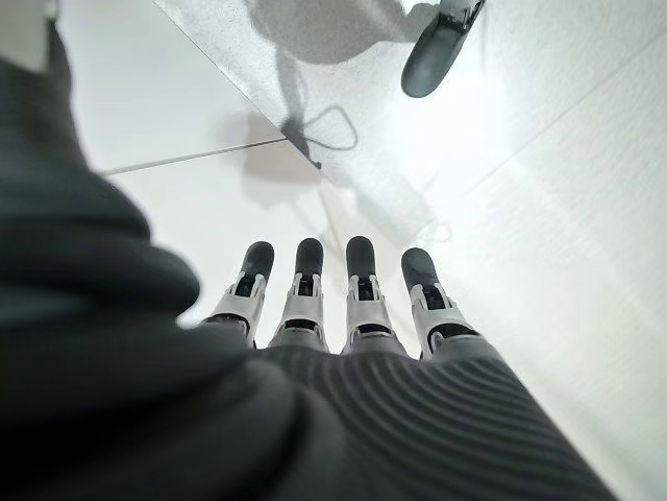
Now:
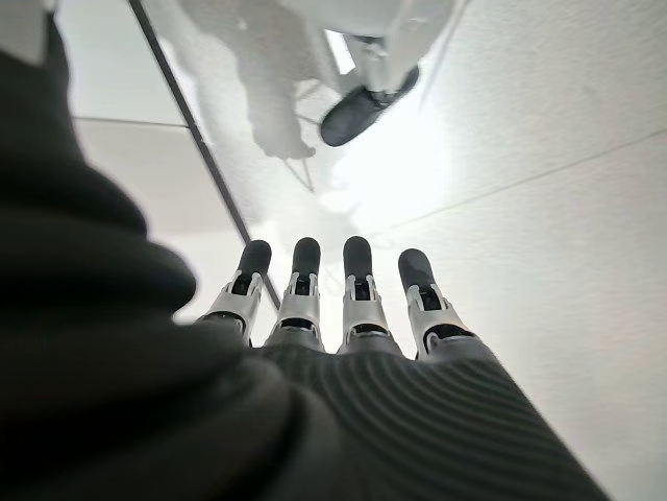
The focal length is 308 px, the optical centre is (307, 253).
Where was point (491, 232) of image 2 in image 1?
[638, 107]
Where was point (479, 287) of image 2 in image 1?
[647, 175]
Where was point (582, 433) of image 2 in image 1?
out of view
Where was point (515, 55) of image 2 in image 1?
out of view
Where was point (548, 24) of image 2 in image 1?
out of view
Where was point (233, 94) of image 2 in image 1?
[309, 93]
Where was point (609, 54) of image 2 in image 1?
out of view
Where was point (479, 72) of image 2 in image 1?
out of view
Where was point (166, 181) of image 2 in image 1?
[293, 188]
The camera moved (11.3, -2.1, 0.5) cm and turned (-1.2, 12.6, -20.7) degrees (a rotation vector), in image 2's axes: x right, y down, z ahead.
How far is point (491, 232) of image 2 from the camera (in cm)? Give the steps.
In image 1: (638, 107)
Lens distortion: too large to triangulate
Depth: about 53.8 cm
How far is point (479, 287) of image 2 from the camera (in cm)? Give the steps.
In image 1: (647, 175)
Lens distortion: too large to triangulate
Depth: about 57.7 cm
